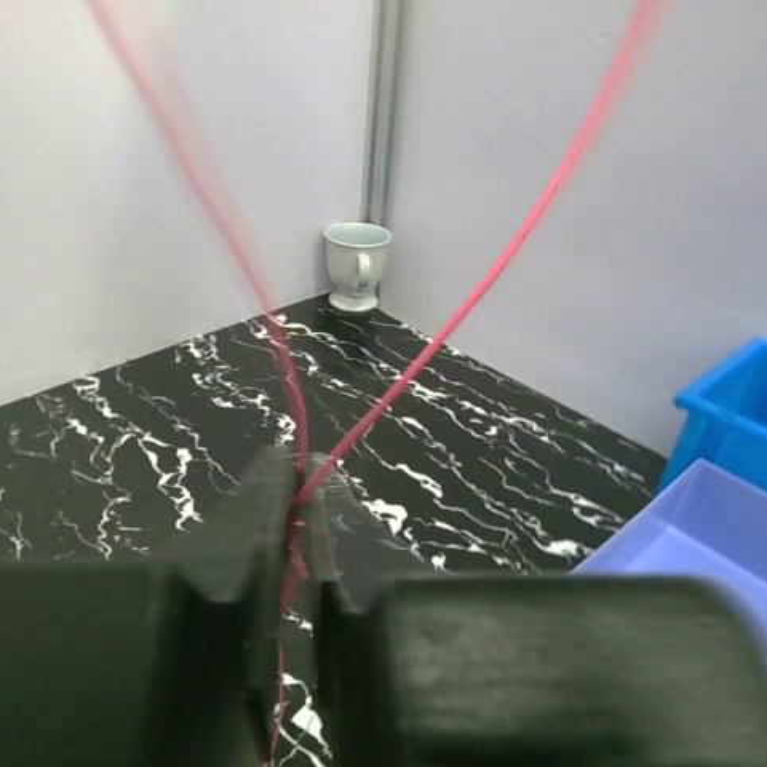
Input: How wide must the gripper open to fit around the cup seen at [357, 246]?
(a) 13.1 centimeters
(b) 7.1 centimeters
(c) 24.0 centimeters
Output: b
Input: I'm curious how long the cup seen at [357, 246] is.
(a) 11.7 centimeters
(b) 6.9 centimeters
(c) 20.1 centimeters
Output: a
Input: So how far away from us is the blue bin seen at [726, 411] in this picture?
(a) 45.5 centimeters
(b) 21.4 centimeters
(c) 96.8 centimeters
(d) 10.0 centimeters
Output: a
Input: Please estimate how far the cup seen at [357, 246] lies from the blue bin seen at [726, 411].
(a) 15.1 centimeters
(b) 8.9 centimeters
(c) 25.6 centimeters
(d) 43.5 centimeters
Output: d
